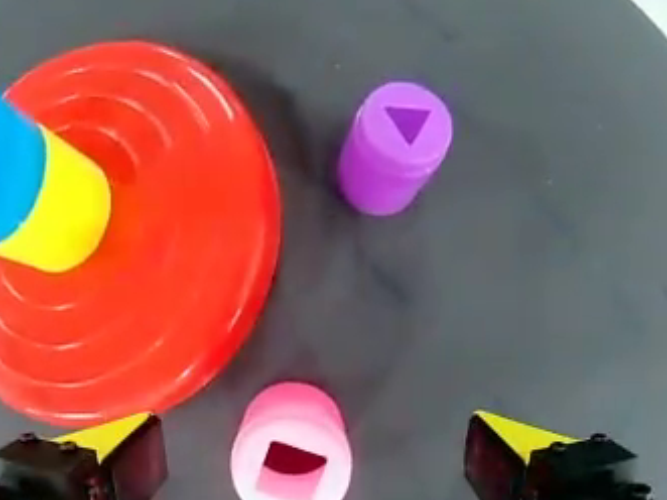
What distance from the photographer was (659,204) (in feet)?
0.640

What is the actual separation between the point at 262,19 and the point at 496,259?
0.163 m

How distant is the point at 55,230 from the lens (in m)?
0.116

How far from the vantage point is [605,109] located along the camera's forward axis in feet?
0.661

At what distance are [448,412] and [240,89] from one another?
17.1 centimetres

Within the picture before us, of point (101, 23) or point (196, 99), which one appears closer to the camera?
point (196, 99)

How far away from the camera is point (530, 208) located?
18.6 cm

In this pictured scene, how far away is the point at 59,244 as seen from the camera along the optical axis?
0.123 meters

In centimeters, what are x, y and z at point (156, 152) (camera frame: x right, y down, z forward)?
(-6.8, -3.8, 15.2)

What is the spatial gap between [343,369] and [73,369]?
4.22 inches

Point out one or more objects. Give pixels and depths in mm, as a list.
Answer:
- purple cylinder [395,150]: 129 mm
- pink cylinder [293,476]: 113 mm

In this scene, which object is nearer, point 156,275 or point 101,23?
point 156,275

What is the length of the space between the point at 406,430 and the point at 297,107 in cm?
14.8

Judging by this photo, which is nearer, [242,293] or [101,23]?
[242,293]

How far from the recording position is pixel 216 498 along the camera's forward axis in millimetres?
152

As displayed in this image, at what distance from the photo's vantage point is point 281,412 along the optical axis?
120mm

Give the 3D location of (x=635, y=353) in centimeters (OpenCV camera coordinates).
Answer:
(16.0, 5.2, 17.8)

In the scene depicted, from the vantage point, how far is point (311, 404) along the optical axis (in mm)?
134
